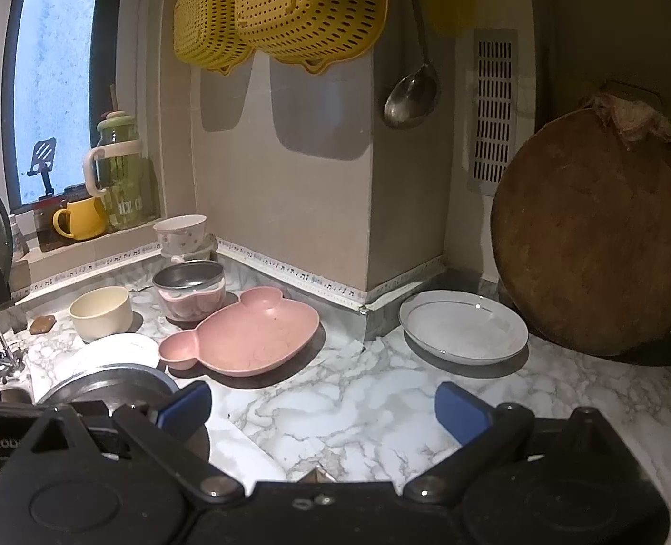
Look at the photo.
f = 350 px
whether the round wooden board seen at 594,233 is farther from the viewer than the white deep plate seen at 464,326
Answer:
no
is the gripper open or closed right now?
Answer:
it's open
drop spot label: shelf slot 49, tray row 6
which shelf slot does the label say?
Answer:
shelf slot 49
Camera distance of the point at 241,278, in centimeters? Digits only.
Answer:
67.1
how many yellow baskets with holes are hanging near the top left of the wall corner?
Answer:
there are two of them.
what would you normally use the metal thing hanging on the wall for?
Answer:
it's a ladle, used for scooping and serving soup or other liquids.
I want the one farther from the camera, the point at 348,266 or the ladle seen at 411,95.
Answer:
point at 348,266
